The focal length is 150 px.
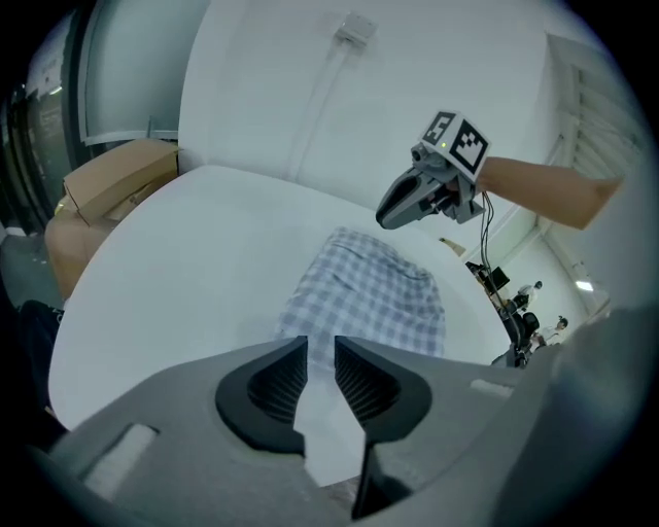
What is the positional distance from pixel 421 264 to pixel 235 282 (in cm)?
46.6

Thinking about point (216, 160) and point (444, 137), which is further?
point (216, 160)

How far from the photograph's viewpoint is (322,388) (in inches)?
5.37

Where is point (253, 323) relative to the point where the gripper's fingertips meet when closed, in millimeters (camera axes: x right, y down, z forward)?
(-88, 15, 46)

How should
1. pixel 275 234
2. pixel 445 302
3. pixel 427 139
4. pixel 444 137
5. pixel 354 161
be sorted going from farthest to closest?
1. pixel 354 161
2. pixel 445 302
3. pixel 275 234
4. pixel 427 139
5. pixel 444 137

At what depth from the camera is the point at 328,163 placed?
18.15 inches

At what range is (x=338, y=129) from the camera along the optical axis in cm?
38.4

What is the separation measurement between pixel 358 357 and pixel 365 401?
1.14 inches

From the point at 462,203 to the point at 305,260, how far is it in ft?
0.83

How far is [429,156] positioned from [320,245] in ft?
0.76

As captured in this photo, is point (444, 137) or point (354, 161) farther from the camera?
point (354, 161)

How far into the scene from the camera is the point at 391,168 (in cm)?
50.7

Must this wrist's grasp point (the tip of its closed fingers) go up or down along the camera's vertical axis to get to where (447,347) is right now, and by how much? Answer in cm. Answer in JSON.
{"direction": "down", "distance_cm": 11.3}

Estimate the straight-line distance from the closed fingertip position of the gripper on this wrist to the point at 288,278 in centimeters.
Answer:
12.5

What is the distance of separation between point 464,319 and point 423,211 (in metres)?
0.34

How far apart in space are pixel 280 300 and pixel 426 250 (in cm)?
55.5

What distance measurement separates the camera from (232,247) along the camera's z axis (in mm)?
210

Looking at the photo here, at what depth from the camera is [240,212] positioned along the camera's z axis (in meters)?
0.27

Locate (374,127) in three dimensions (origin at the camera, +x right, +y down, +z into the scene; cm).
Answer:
(15.3, -43.0, 39.1)

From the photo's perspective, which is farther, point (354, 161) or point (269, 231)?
point (354, 161)

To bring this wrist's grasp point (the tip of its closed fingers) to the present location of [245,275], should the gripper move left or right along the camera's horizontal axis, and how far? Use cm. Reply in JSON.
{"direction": "left", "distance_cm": 11.4}

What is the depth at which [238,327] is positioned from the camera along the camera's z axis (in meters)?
0.15

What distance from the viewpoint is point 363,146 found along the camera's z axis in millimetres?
436

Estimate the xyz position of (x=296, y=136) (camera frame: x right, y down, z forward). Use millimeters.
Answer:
(-88, -369, 378)

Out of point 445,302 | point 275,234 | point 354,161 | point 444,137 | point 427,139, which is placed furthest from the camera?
point 354,161

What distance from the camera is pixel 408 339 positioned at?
17.8 centimetres

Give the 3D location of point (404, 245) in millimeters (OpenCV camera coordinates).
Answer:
(244, -52, 456)
